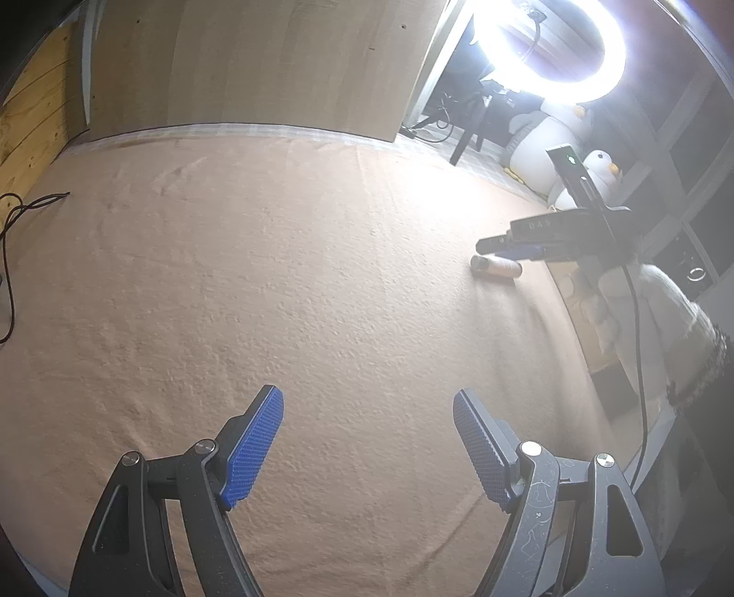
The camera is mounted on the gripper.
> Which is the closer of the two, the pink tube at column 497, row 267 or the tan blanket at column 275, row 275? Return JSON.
{"estimate": "tan blanket"}
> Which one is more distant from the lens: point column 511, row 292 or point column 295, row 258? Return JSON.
{"estimate": "point column 511, row 292"}
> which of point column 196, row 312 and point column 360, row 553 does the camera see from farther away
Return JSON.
{"estimate": "point column 196, row 312"}
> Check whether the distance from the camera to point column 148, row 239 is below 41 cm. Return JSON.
{"estimate": true}
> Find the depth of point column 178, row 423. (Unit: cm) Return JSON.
{"estimate_cm": 14.0}
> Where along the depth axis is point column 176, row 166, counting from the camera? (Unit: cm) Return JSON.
{"estimate_cm": 24.6}
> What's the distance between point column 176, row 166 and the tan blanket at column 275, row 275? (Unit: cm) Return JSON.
{"estimate_cm": 21.3}
